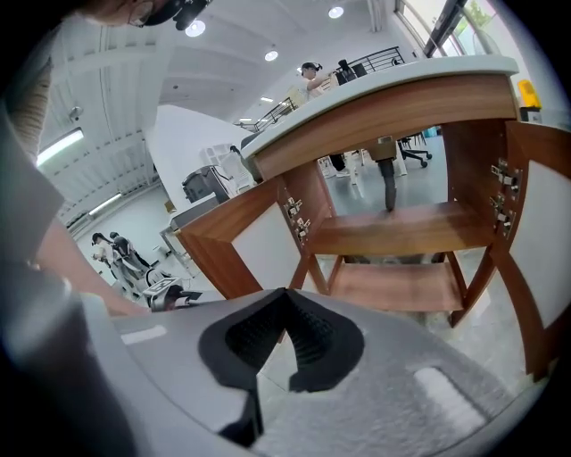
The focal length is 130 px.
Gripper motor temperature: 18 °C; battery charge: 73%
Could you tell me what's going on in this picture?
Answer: A gripper's wide-angle camera looks toward a wooden cabinet with its doors open and a pale countertop, in a bright white room where a few people are in the background.
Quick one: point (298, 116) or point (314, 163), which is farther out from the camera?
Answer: Point (314, 163)
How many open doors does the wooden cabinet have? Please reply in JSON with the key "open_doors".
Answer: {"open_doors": 2}
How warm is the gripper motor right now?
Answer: The gripper motor is at 18 °C.
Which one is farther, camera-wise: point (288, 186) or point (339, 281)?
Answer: Point (339, 281)
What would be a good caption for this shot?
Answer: A gripper's-eye view of a wooden unit in a busy, brightly lit workspace.
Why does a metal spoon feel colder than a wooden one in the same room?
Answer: Metal conducts heat away from your hand faster than wood does, so it feels colder even at the same temperature.
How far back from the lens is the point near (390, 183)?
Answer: 31 centimetres
